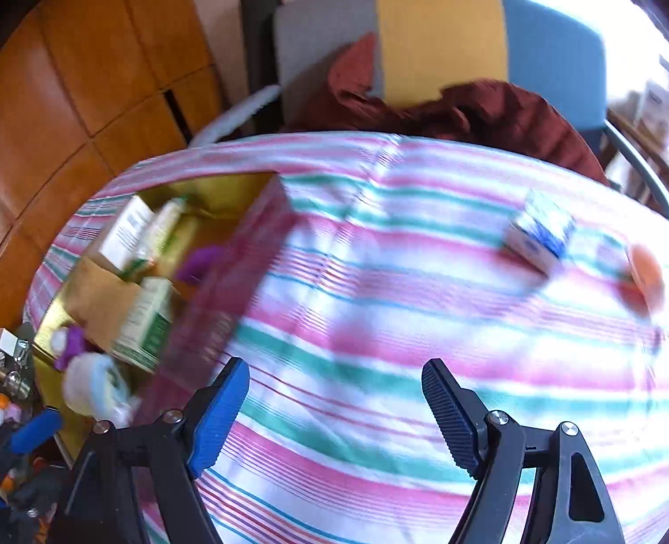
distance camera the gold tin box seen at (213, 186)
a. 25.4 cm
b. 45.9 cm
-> a
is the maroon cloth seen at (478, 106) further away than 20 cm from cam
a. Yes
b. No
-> a
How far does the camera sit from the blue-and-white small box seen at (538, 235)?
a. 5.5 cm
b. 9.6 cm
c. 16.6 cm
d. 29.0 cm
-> c
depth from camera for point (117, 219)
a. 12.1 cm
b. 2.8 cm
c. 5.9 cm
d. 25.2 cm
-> d
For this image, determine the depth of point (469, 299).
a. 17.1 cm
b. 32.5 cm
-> a
